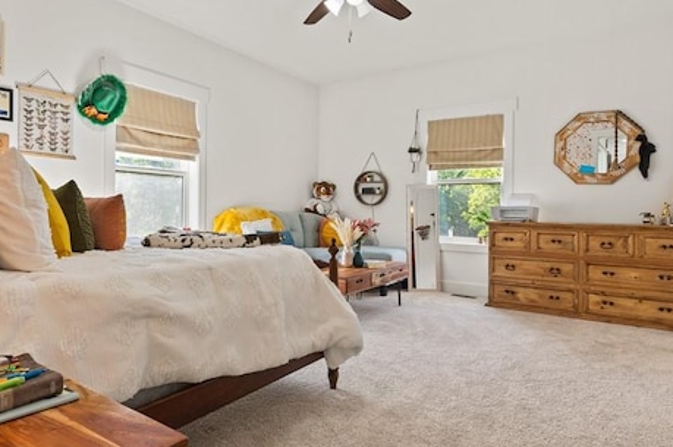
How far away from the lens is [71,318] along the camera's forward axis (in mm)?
1442

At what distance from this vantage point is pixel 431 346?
3.43 m

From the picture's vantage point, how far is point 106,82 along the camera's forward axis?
366 cm

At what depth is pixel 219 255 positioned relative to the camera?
2.12 meters

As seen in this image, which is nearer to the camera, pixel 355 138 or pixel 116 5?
pixel 116 5

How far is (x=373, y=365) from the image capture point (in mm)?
3001

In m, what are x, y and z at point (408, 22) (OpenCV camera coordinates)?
(0.66, -1.86, 4.34)

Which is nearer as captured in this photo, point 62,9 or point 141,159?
point 62,9

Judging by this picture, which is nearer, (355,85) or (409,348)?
(409,348)

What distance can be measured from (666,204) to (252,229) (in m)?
3.76

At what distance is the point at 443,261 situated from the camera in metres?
5.68

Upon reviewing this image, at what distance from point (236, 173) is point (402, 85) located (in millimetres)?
2367

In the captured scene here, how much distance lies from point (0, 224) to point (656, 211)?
16.6 feet

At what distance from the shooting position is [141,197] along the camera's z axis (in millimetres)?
4264

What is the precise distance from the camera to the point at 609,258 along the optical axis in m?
4.24

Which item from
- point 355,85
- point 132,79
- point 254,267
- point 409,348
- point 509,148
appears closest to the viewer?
point 254,267

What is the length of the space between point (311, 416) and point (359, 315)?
6.68 feet

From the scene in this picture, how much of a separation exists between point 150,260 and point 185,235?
2.54ft

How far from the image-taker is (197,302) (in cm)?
184

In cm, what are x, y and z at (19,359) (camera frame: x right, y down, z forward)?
(-78, 33, 115)

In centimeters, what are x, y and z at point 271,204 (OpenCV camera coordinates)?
(-78, -23, 570)

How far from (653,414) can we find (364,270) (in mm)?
2326

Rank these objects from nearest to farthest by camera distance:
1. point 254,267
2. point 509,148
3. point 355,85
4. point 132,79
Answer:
point 254,267 < point 132,79 < point 509,148 < point 355,85
